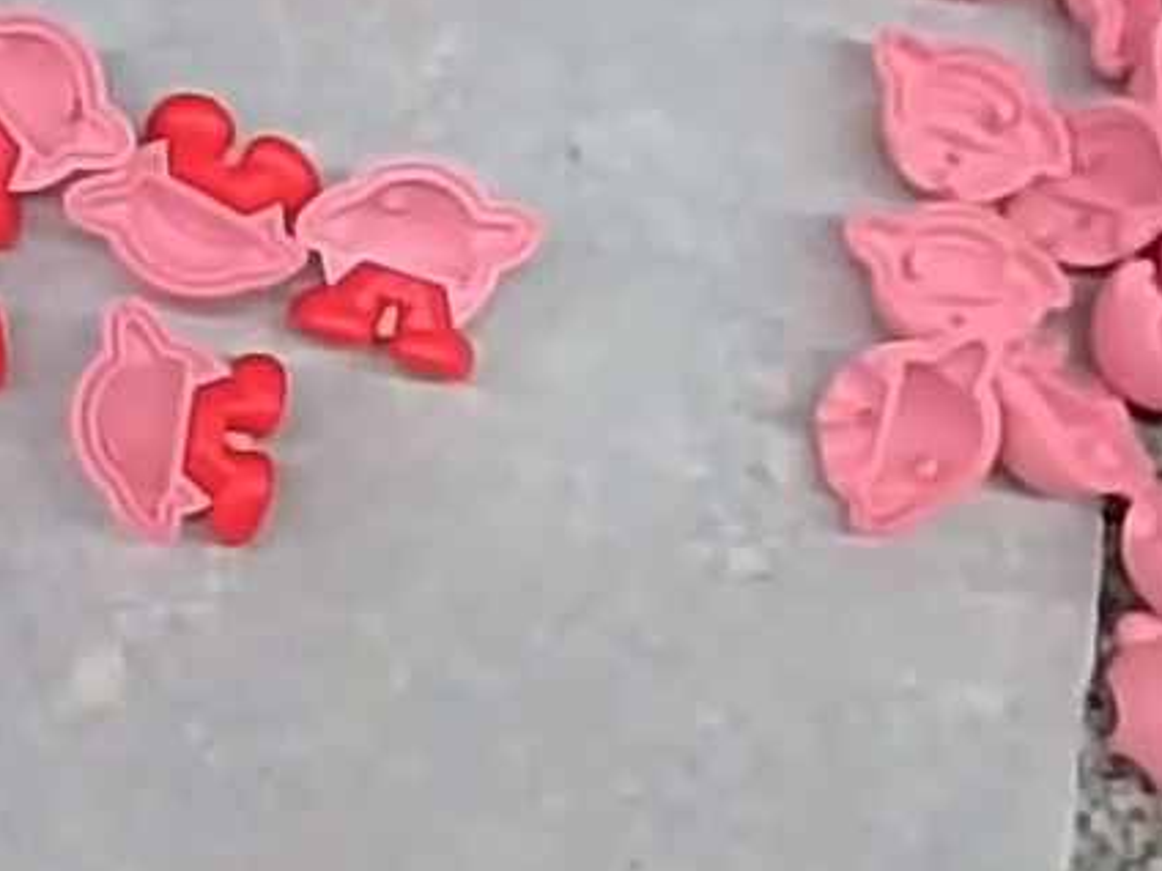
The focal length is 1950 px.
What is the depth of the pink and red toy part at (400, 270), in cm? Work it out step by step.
Opposite edges: (305, 208), (490, 302)
Actual size ≈ 3.5 cm
Size in pixels = √((490 − 305)² + (302 − 208)²) = 208 px
Distance = focal length × actual size / size in pixels = 1950 × 3.5 / 208 = 32.8 cm
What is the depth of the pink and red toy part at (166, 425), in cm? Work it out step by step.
Opposite edges: (147, 305), (147, 539)
Actual size ≈ 3.8 cm
Size in pixels = 539 − 305 = 234 px
Distance = focal length × actual size / size in pixels = 1950 × 3.8 / 234 = 31.7 cm
